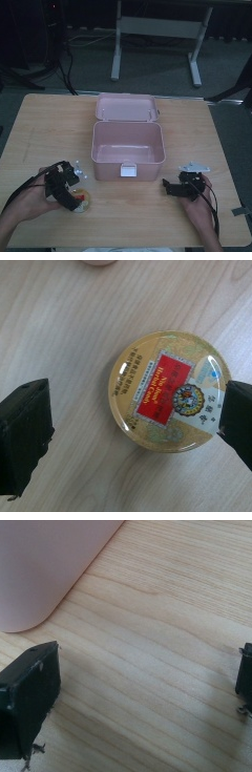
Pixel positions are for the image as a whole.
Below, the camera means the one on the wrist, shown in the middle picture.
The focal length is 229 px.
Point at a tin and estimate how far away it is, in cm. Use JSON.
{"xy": [170, 390], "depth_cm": 12.9}
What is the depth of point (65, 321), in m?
0.158
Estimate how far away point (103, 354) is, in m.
0.156
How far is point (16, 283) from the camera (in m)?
0.161
